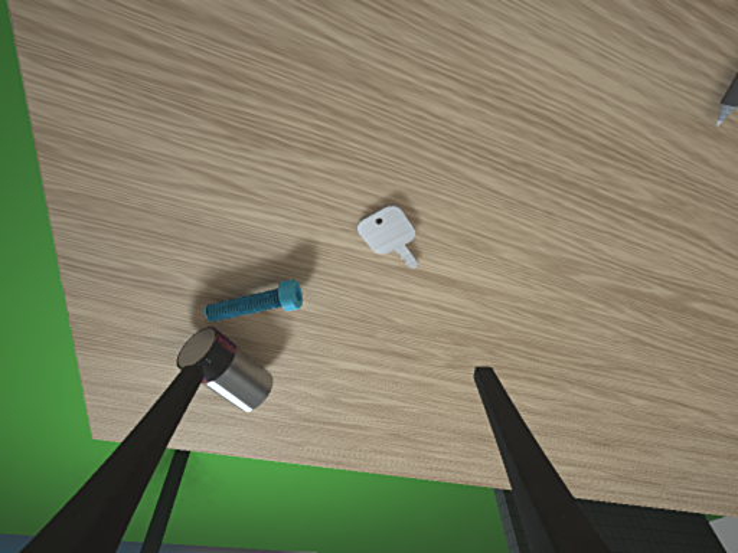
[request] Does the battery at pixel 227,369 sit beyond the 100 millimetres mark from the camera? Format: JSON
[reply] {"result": true}
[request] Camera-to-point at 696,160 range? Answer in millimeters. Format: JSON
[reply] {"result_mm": 190}
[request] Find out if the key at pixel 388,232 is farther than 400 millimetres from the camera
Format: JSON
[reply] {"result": false}
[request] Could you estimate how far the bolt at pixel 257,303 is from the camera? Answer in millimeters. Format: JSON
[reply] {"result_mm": 230}
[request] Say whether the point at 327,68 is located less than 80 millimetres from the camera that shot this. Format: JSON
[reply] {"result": false}
